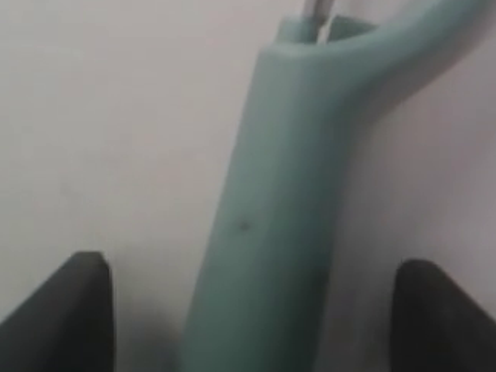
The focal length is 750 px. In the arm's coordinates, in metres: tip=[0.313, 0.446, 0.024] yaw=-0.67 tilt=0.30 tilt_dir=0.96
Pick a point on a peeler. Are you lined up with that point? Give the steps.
Peeler: at (294, 131)
Spot straight below the gripper: (263, 328)
Offset right in the image ≈ 0.004 m
Offset up in the image ≈ 0.032 m
Image right, in the arm's axes = (cos(yaw), sin(yaw)) = (cos(-0.67), sin(-0.67)) = (0.784, -0.621)
Image up, in the arm's axes = (-sin(yaw), cos(yaw)) = (0.621, 0.784)
Move = offset right × image right + offset up × image up = 0.004 × (0.784, -0.621) + 0.032 × (0.621, 0.784) = (0.023, 0.023) m
Target = tip + move = (0.313, 0.446) + (0.023, 0.023) = (0.336, 0.469) m
Length of the move = √(0.023² + 0.023²) = 0.033 m
Lined up (within 0.02 m)? 0.033 ≥ 0.02, so no
